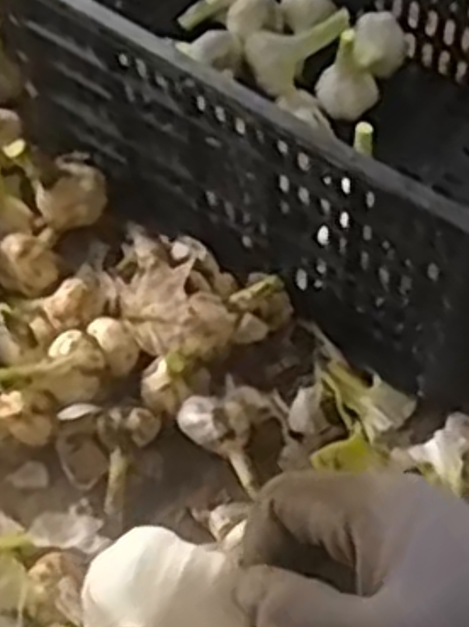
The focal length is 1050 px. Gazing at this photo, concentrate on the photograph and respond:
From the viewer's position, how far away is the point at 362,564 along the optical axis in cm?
32.7

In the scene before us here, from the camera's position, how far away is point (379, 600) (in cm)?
31.3

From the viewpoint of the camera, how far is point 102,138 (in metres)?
0.89

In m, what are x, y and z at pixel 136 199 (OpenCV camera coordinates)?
(-0.084, -0.098, 0.926)

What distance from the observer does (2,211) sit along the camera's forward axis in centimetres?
89.6

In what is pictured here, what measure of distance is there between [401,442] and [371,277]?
0.14 metres

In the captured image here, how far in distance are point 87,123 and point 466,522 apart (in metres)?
0.62

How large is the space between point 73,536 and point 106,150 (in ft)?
1.07

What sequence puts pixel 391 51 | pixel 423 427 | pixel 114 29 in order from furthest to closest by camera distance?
pixel 391 51
pixel 423 427
pixel 114 29

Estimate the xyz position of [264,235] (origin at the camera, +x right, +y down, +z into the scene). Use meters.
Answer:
(0.024, -0.060, 0.823)

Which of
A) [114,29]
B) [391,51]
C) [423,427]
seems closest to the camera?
[114,29]

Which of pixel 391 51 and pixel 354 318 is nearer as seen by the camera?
pixel 354 318

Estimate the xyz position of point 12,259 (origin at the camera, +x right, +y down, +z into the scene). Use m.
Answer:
(-0.180, -0.043, 0.873)

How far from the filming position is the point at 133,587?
339 millimetres

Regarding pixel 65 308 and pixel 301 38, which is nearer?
pixel 65 308

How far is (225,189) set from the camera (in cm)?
81.6

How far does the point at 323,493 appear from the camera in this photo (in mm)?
337

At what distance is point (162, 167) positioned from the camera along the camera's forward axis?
2.835 ft

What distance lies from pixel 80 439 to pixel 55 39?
301 millimetres

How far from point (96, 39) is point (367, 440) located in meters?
0.36

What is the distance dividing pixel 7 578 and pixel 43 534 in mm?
47

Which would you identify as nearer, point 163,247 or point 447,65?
point 163,247

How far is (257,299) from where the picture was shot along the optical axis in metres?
0.83
